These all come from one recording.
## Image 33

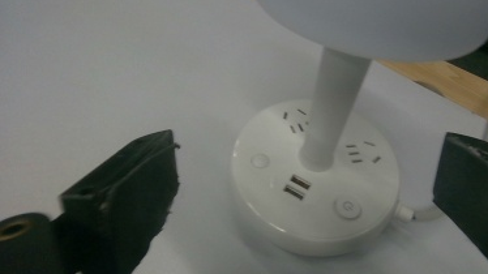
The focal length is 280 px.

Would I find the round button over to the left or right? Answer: Right.
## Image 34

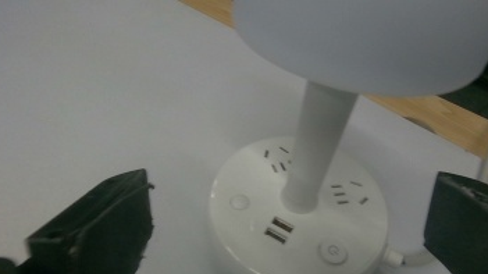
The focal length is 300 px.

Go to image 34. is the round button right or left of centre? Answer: Right.
